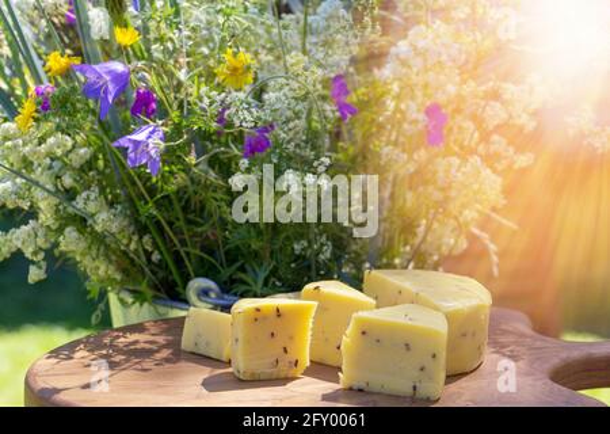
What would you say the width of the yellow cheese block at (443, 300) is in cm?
7.4
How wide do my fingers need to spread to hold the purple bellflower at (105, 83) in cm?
3.9
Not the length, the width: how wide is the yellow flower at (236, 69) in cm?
2.8
